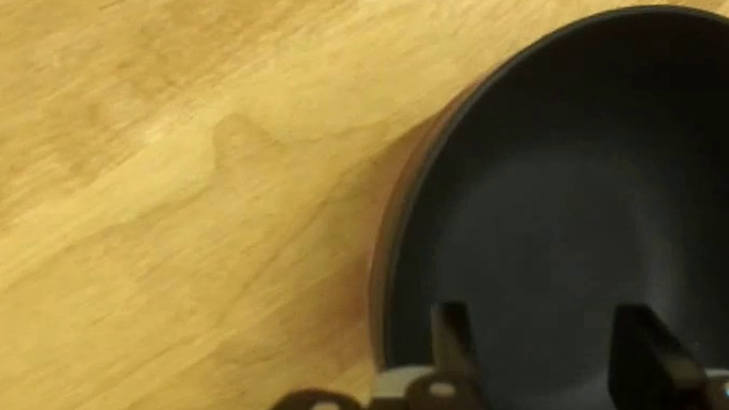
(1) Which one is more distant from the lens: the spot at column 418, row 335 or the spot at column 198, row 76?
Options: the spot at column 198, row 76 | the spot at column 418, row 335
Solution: the spot at column 198, row 76
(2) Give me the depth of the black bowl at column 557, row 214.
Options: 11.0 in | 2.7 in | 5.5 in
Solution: 11.0 in
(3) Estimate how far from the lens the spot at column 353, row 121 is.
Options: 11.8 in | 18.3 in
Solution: 11.8 in
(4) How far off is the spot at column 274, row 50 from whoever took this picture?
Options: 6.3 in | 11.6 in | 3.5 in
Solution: 11.6 in
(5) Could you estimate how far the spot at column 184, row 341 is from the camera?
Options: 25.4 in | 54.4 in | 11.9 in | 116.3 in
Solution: 11.9 in
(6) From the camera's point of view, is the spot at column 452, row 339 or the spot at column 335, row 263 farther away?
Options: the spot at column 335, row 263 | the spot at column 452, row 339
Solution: the spot at column 335, row 263
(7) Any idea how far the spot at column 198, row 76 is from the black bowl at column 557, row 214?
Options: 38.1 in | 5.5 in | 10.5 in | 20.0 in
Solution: 5.5 in
